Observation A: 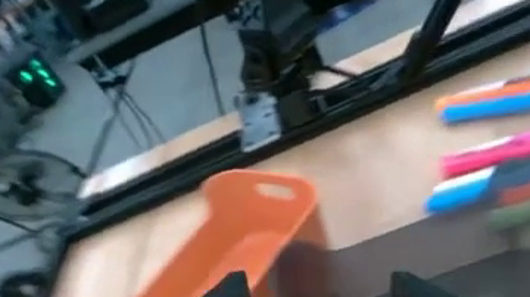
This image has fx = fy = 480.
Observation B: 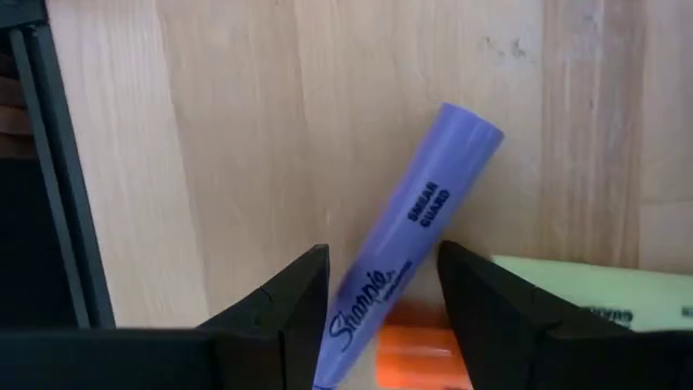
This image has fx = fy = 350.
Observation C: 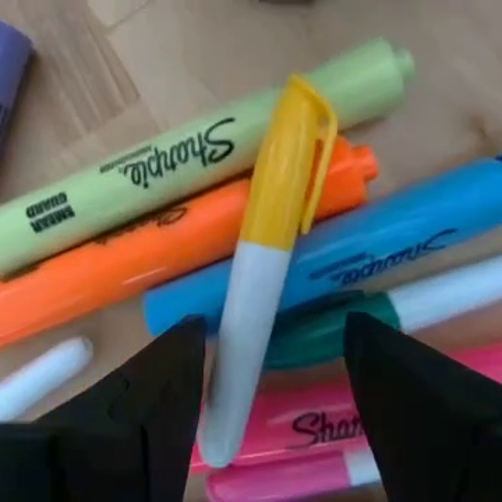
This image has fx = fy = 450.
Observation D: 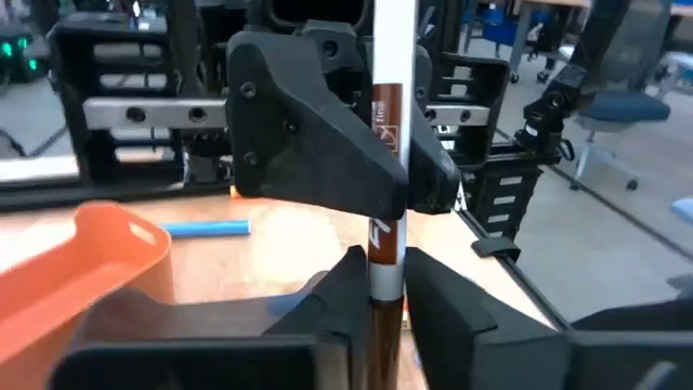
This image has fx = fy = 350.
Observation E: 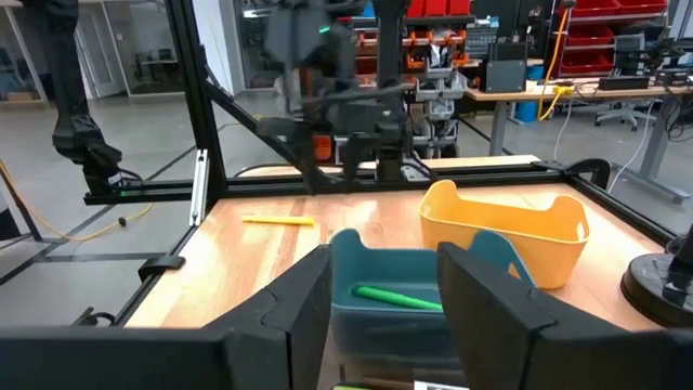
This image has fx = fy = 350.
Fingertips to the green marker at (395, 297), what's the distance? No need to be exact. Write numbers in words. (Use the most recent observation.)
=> thirty-three centimetres
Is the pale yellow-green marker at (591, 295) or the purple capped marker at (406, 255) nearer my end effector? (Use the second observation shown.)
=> the purple capped marker
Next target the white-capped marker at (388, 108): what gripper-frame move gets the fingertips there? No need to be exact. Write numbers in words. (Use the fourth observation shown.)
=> right: zero centimetres / up: five centimetres / back: zero centimetres
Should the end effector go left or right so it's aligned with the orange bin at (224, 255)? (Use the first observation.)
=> left
